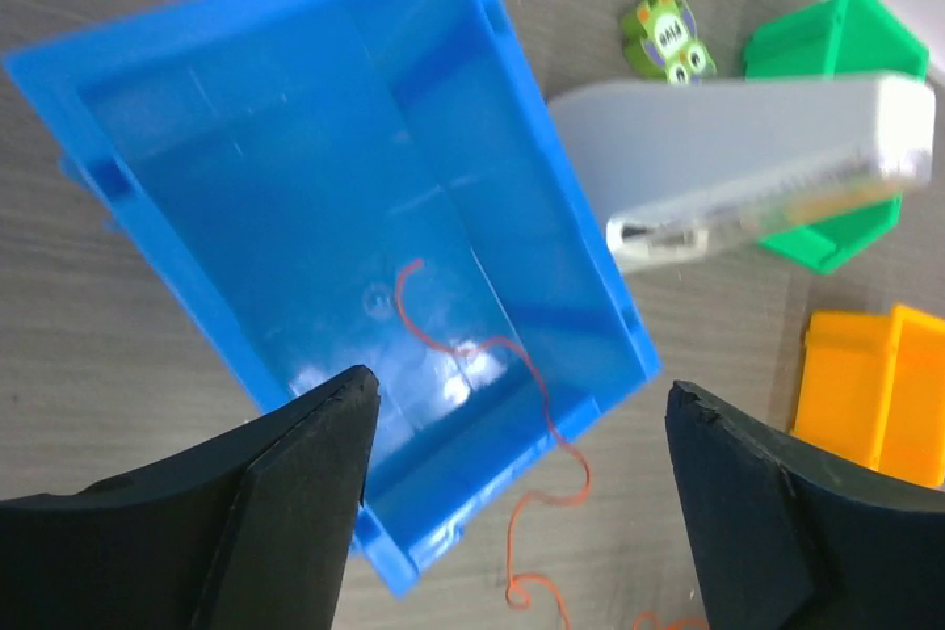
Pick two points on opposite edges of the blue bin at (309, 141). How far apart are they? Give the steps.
Real span ≈ 15.0 cm
Opposite edges: (201, 327), (531, 74)
Span in pixels = √((531 - 201)² + (327 - 74)²) = 416 px
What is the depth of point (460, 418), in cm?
33.8
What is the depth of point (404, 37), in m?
0.259
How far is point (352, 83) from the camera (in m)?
0.292
